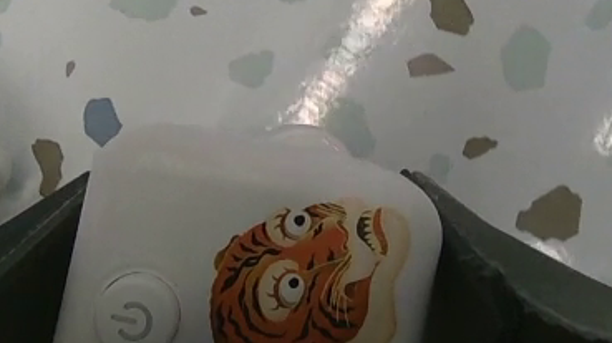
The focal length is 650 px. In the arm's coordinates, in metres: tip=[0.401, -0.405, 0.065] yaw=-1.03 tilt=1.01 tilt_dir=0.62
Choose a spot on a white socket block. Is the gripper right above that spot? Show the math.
White socket block: pixel (247, 310)
Where the gripper would land: (253, 183)
Error right in the picture ~ 0.008 m
Error up in the picture ~ -0.019 m
Picture right, in the arm's axes = (cos(yaw), sin(yaw)) = (cos(-1.03), sin(-1.03)) = (0.515, -0.857)
Picture up, in the arm's axes = (-sin(yaw), cos(yaw)) = (0.857, 0.515)
Move = error right * picture right + error up * picture up = 0.008 * (0.515, -0.857) + (-0.019) * (0.857, 0.515) = (-0.012, -0.017) m
New position = tip + move = (0.401, -0.405) + (-0.012, -0.017) = (0.389, -0.422) m
Length of the move = sqrt((-0.012)**2 + (-0.017)**2) = 0.021 m
Lined up (within 0.02 m)? 0.021 >= 0.02, so no
